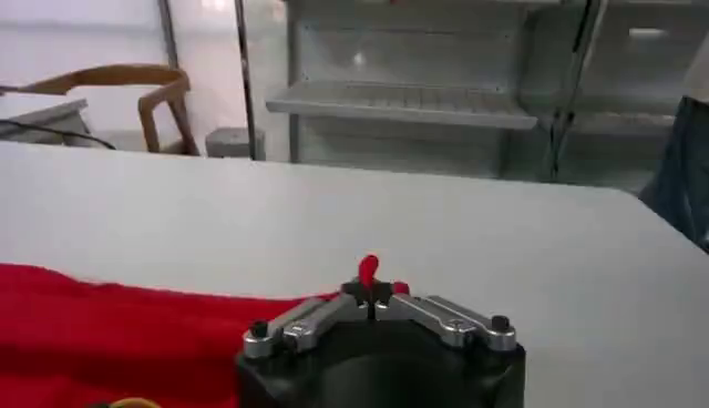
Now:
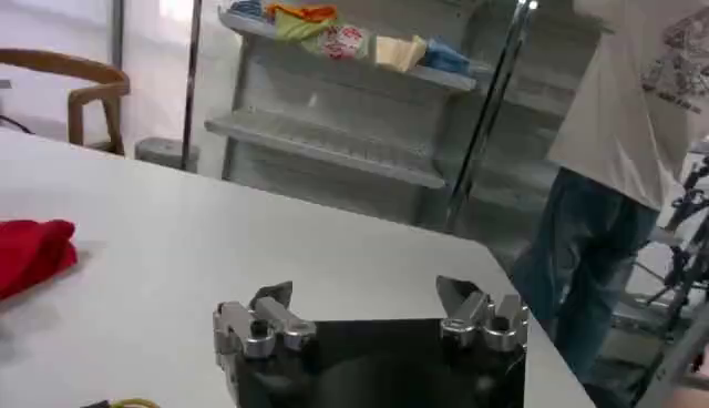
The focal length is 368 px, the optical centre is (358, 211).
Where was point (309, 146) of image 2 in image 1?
[376, 108]
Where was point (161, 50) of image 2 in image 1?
[211, 40]
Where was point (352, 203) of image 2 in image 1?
[429, 161]
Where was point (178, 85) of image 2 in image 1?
[233, 71]
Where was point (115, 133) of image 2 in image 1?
[185, 132]
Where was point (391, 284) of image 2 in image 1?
[532, 265]
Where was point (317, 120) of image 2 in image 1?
[379, 77]
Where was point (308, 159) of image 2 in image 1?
[375, 121]
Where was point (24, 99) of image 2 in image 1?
[102, 115]
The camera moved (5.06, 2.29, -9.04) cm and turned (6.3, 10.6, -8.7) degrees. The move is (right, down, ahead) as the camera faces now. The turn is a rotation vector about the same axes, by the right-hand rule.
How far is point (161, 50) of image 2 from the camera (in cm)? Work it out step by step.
In image 1: (211, 40)
Lens distortion: small
Corrected for the turn = (211, 40) rotated by (-6.3, -10.6, 8.7) degrees = (162, 48)
Shift in y = 48 - 50 = -2 px, too small to triangulate
Depth ~ 178.2 cm
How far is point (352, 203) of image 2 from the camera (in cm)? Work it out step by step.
In image 1: (429, 161)
Lens distortion: small
Corrected for the turn = (429, 161) rotated by (-6.3, -10.6, 8.7) degrees = (363, 208)
Shift in x = 363 - 352 = 11 px
Pixels from centre = 363 - 358 = 5 px
Depth = (focal length * move right - pixels from centre * move ahead) / shift = (368 * 5.06 - 5 * (-9.04)) / 11 = (1862.08 - (-45.2)) / 11 = 1907.28 / 11 = 173.4 cm
